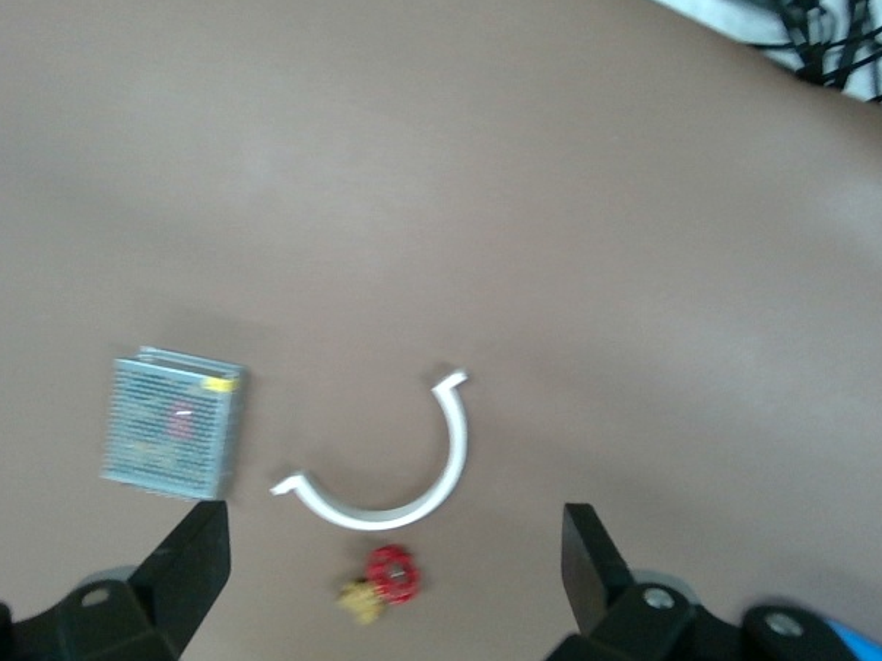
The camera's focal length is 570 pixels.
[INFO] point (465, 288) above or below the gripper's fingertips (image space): Above
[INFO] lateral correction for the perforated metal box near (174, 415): Left
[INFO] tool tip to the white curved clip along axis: 33 centimetres
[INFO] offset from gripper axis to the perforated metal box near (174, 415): 21 centimetres to the left, 5 centimetres down
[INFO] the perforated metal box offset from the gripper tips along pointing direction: 32 centimetres
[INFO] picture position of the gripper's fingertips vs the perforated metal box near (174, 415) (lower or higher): Lower
